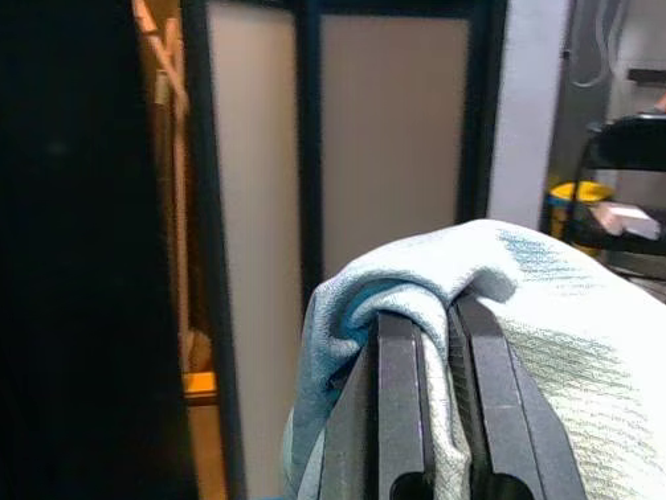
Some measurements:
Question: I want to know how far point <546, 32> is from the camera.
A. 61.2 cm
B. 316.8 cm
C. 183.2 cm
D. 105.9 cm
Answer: D. 105.9 cm

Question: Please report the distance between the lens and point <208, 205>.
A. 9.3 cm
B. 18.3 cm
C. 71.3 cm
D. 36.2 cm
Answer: C. 71.3 cm

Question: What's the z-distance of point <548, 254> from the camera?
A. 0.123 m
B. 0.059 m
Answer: A. 0.123 m

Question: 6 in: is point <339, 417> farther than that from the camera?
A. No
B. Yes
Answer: A. No

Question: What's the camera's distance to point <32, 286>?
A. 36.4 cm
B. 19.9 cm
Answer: A. 36.4 cm

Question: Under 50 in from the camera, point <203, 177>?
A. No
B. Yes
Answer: B. Yes

